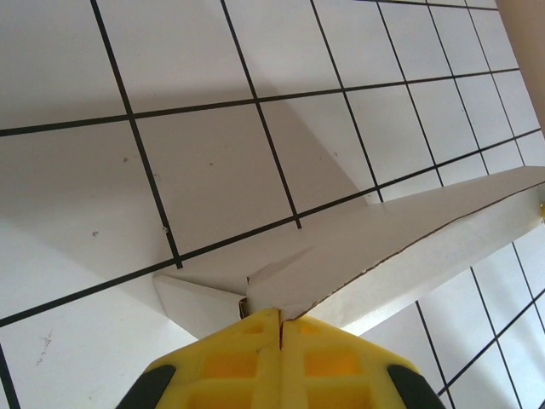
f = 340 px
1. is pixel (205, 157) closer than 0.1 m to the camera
no
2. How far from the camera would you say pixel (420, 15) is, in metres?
0.416 m
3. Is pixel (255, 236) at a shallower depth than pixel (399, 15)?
yes
